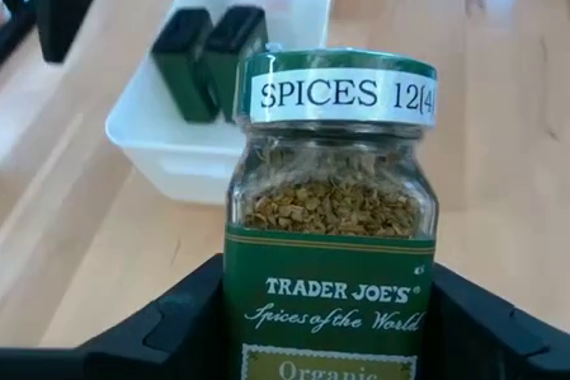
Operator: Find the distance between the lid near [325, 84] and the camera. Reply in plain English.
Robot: 0.073 m or so.
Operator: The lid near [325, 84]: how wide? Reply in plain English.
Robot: I'd put it at 0.013 m.
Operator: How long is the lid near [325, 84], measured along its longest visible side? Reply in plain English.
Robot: 0.039 m, roughly.
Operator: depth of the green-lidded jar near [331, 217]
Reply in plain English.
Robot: The depth is 0.075 m.
